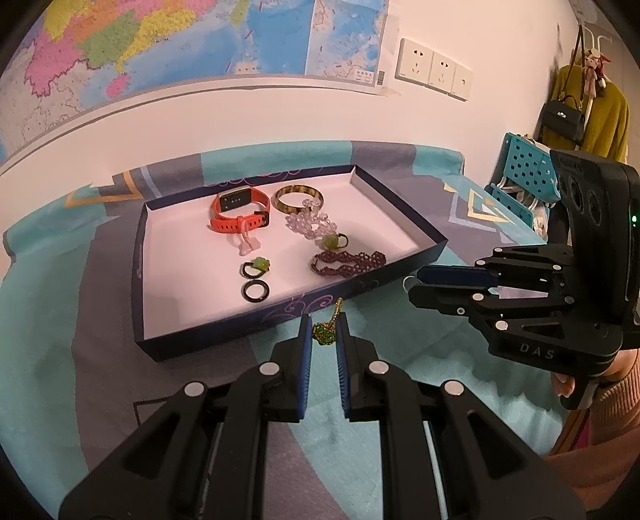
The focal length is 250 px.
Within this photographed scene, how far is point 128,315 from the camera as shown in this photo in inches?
6.32

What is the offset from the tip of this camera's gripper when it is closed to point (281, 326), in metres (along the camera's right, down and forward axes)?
(-0.031, 0.018, 0.053)

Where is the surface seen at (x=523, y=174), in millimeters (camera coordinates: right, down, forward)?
(709, -294, 607)

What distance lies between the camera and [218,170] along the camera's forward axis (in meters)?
0.321

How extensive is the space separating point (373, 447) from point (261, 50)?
44.6 cm

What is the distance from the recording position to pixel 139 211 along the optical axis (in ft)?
0.854

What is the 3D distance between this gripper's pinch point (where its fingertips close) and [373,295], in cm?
9.8

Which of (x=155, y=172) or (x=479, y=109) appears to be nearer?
(x=155, y=172)

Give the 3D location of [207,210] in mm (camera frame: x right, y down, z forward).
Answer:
(-139, -58, 272)

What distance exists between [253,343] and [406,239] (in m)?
0.208

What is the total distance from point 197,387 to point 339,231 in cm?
23.1

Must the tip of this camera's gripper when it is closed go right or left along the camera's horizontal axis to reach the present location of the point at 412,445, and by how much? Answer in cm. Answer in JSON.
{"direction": "right", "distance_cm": 2.3}

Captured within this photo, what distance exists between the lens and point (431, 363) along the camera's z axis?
17.1 centimetres

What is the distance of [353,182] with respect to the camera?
0.361 m

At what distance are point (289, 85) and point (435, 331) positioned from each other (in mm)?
372

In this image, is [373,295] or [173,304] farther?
[373,295]

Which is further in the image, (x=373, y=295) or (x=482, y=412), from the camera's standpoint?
(x=373, y=295)

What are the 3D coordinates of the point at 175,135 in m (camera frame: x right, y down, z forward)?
(-0.209, -0.174, 0.272)

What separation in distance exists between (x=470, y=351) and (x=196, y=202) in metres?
0.332

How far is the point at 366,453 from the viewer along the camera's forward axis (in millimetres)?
119

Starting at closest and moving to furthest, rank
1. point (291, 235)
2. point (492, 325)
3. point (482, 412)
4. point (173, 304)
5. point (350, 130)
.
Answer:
point (482, 412) < point (492, 325) < point (173, 304) < point (291, 235) < point (350, 130)

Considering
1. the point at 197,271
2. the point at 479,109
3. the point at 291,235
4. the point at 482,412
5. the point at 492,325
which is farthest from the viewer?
the point at 479,109

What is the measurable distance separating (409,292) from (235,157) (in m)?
0.303

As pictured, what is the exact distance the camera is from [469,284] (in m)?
0.145

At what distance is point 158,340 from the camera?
0.127m

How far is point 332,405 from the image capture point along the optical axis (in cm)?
14.3

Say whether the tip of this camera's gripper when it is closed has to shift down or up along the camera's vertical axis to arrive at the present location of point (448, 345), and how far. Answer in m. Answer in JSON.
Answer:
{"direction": "down", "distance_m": 0.041}
